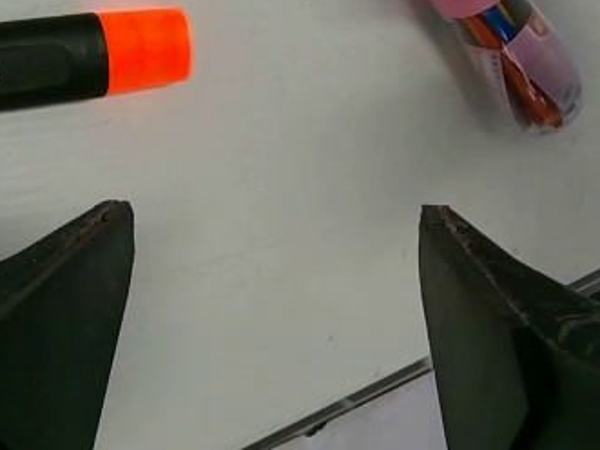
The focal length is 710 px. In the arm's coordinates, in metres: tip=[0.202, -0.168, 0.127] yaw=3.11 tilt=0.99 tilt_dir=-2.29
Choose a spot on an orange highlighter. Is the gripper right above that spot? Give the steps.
Orange highlighter: pixel (11, 60)
Going straight down, the gripper lands at: (38, 144)
Error right in the picture ≈ -0.012 m
Error up in the picture ≈ 0.029 m
Picture right, in the arm's axes = (cos(yaw), sin(yaw)) = (cos(3.11), sin(3.11)) = (-1.000, 0.032)
Picture up, in the arm's axes = (-sin(yaw), cos(yaw)) = (-0.032, -1.000)
Move = error right * picture right + error up * picture up = -0.012 * (-1.000, 0.032) + 0.029 * (-0.032, -1.000) = (0.011, -0.029) m
New position = tip + move = (0.202, -0.168) + (0.011, -0.029) = (0.213, -0.197) m
Distance to move = sqrt(0.011^2 + (-0.029)^2) = 0.031 m
Lined up (within 0.02 m)? 0.031 >= 0.02, so no
